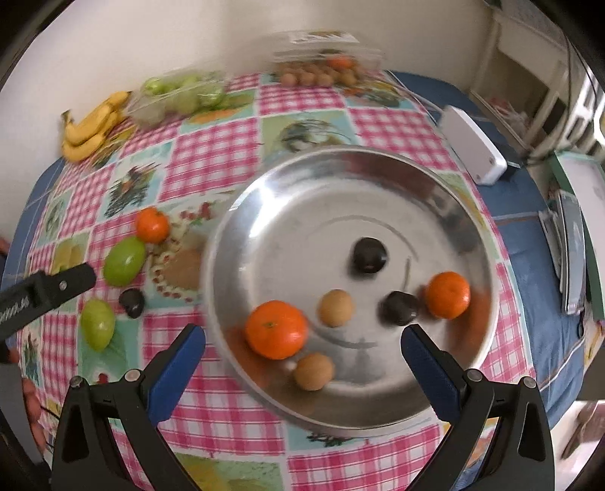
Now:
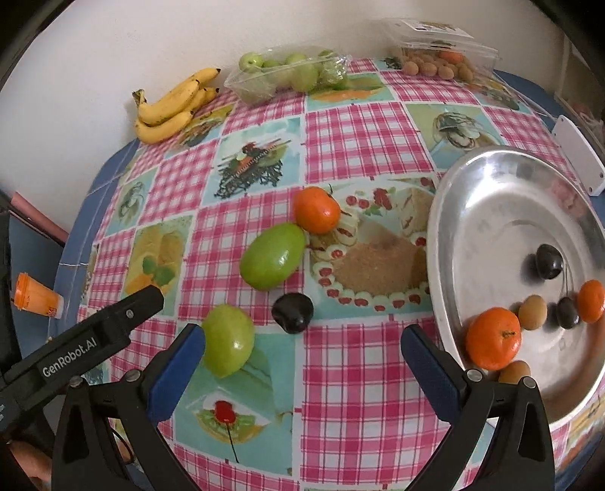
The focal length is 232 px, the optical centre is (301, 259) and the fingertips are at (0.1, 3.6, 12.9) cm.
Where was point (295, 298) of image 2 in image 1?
[131, 292]
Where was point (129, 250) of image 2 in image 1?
[51, 261]
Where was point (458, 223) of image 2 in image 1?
[260, 226]
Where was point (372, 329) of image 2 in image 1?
[182, 316]
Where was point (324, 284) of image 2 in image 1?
[156, 282]
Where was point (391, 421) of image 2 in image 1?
[202, 393]
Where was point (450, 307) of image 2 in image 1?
[231, 302]
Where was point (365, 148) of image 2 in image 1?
[210, 166]
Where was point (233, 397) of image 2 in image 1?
[105, 368]
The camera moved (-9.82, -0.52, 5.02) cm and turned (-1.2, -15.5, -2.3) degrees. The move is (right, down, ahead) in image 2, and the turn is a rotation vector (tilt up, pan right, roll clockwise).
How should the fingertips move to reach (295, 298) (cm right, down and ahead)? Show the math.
Match in image 1: (131, 292)
Lens distortion: too large to triangulate
Depth ≈ 14.9 cm
Right of the camera = (x - centre x) * depth / focal length = (295 - 301) * 14.9 / 232 = -0.4 cm
Down from the camera = (y - centre y) * depth / focal length = (298 - 259) * 14.9 / 232 = 2.5 cm
From the fingertips = (right, down, depth) - fingertips = (-0.4, 2.5, 14.9) - (0.1, 3.6, 12.9) = (-0.5, -1.1, 2.0) cm
Is that point where the fingertips would close? no
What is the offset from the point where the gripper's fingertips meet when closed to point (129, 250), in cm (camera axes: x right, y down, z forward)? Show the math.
Match in image 1: (51, 261)
Lens distortion: too large to triangulate
Depth ≈ 25.3 cm
Right of the camera ≈ -23.4 cm
Down from the camera ≈ -1.3 cm
From the fingertips = (right, down, depth) - fingertips = (-23.4, -1.3, 25.3) - (0.1, 3.6, 12.9) = (-23.5, -4.9, 12.4) cm
Is that point where the fingertips would close? no
